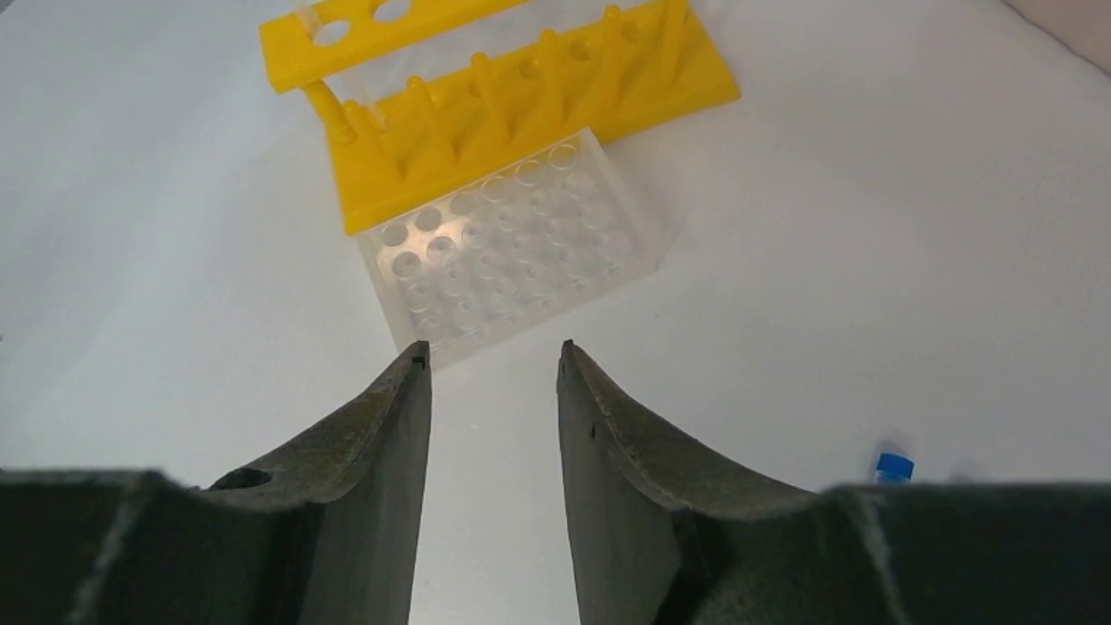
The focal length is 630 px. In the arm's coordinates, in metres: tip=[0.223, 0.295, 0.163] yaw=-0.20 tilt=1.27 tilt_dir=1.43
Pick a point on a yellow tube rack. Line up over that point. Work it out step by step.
Yellow tube rack: at (609, 77)
Spot straight below the gripper: (557, 441)
Error right in the image ~ 0.036 m
Error up in the image ~ 0.193 m
Image right, in the arm's axes = (cos(yaw), sin(yaw)) = (cos(-0.20), sin(-0.20)) = (0.980, -0.199)
Image up, in the arm's axes = (-sin(yaw), cos(yaw)) = (0.199, 0.980)
Move = error right * image right + error up * image up = 0.036 * (0.980, -0.199) + 0.193 * (0.199, 0.980) = (0.074, 0.182) m
Goal = tip + move = (0.223, 0.295) + (0.074, 0.182) = (0.297, 0.477) m
Length of the move = sqrt(0.074**2 + 0.182**2) = 0.196 m
Lined up already (within 0.02 m)? 0.196 >= 0.02, so no
